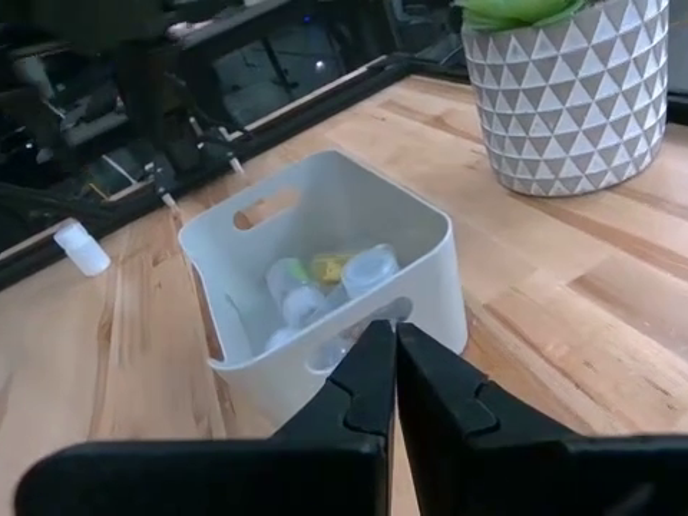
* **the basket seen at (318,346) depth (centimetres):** 22.5
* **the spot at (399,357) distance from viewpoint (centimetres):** 8.8
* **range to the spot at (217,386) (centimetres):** 33.6
